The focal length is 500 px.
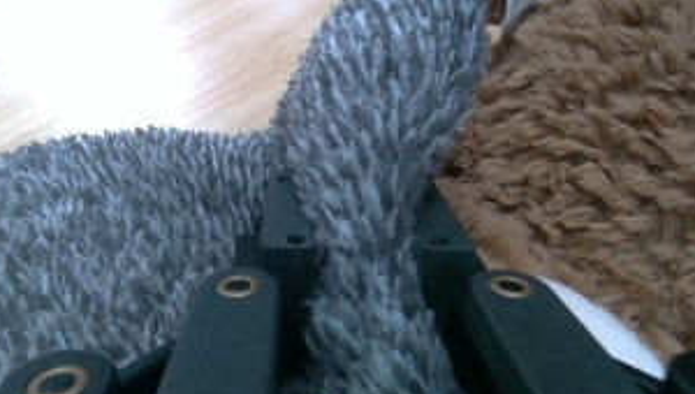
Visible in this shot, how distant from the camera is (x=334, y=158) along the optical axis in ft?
0.300

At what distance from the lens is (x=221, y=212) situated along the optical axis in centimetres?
13.7

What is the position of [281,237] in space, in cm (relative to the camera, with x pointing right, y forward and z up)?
(-1.1, 8.4, -0.7)

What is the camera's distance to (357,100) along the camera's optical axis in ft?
0.312

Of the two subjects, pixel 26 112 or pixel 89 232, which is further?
pixel 26 112

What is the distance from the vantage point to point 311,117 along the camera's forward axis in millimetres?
97

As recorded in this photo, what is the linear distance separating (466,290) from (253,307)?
33mm

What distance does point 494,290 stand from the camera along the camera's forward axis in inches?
3.00

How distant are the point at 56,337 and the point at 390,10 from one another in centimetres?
9.9

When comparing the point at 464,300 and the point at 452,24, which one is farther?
the point at 452,24

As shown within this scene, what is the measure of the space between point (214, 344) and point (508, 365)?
0.121 feet

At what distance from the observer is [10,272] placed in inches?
4.45

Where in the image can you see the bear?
[661, 151]

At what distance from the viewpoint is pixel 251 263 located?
88 mm

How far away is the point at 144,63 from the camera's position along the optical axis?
0.291 m

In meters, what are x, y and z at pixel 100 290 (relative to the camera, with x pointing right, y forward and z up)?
(-0.059, 0.115, -0.022)

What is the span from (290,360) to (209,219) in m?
0.064

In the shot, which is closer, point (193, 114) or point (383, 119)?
point (383, 119)
